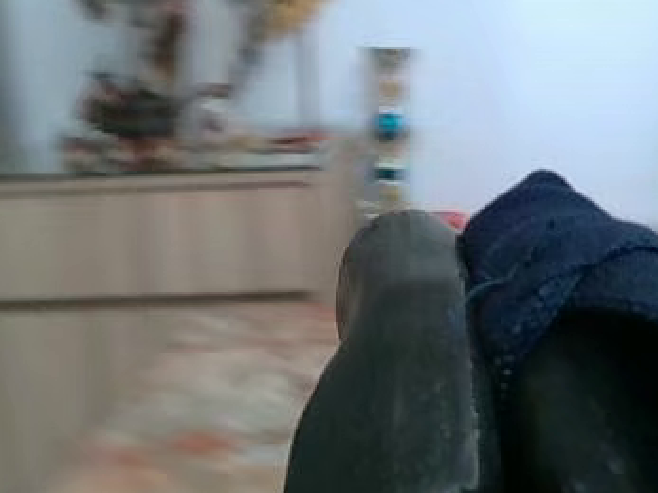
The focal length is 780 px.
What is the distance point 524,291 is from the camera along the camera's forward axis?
0.07 meters

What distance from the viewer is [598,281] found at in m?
0.06

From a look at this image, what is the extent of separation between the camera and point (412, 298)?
6.9cm

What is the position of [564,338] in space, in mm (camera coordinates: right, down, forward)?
(20, 8, 63)

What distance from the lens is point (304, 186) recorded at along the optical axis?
97.2cm

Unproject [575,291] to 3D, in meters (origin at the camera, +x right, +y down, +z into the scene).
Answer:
(0.021, 0.004, 0.064)

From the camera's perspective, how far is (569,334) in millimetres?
63

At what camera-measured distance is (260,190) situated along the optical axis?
3.180ft

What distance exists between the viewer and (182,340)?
0.88m

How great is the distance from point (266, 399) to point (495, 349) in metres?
0.69

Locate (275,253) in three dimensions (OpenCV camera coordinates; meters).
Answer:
(-0.066, 0.008, 0.985)

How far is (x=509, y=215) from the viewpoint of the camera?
0.282ft

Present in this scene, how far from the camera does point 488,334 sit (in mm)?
66

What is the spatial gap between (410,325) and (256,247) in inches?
36.43
